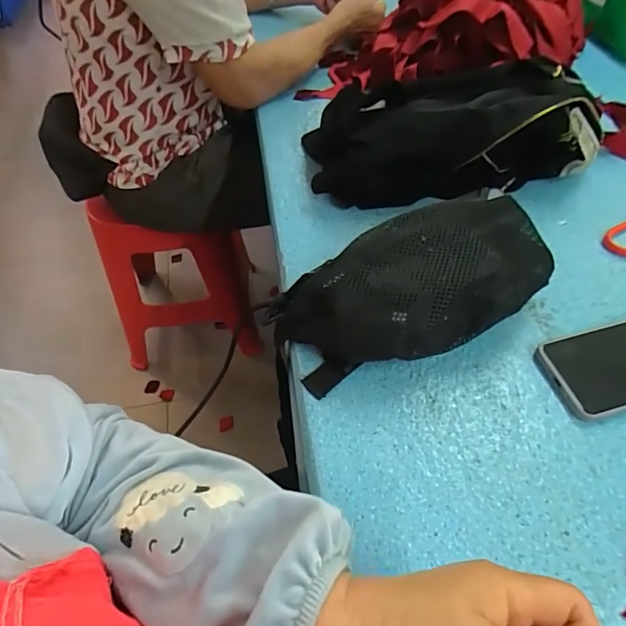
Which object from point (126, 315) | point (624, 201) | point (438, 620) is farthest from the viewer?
point (126, 315)

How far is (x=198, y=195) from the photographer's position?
759mm

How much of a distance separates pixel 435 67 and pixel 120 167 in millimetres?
515

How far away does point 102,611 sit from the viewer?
0.690 feet

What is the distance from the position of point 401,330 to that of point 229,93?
473 mm

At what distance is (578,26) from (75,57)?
2.395ft

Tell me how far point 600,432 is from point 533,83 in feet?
1.277

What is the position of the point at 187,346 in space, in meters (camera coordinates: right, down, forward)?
(-0.341, 0.092, 1.217)

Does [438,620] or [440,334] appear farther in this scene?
[440,334]

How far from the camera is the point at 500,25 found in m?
0.621

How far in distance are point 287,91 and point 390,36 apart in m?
0.206

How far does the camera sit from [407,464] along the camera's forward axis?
1.182ft

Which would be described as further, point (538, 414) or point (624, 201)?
point (624, 201)

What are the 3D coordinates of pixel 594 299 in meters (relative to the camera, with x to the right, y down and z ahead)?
(0.284, -0.014, 0.458)

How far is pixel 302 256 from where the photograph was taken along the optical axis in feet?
1.642

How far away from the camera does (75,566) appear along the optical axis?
8.34 inches

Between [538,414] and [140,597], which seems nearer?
[140,597]

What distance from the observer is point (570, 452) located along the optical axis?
1.191 ft

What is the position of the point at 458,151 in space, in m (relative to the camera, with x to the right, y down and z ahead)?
(0.162, -0.180, 0.508)

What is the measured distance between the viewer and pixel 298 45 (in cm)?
65.8

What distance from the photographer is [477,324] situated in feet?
1.235

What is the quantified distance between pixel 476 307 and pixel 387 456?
141 mm

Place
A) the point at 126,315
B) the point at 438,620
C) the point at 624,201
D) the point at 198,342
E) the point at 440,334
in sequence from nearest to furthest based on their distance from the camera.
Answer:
the point at 438,620
the point at 440,334
the point at 624,201
the point at 126,315
the point at 198,342
